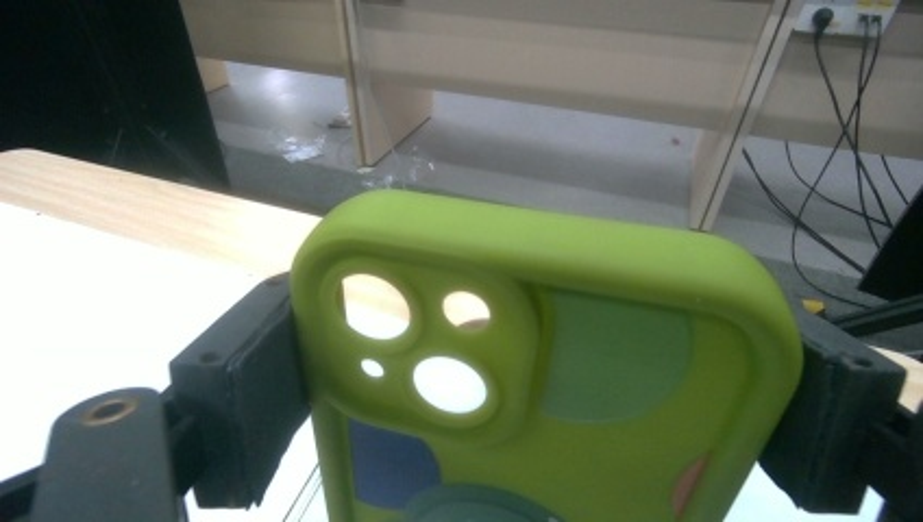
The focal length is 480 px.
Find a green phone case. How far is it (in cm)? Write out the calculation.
Pixel: (575, 390)
Edge pixels: (303, 356), (800, 356)
Apparent size = 800 - 303 = 497 px
Real size ≈ 7.7 cm
Distance from the camera = focal length · real size / apparent size = 480 · 7.7 / 497 = 7.4 cm
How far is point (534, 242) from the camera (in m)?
0.068
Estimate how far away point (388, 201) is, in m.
0.078
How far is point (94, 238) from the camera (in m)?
0.333
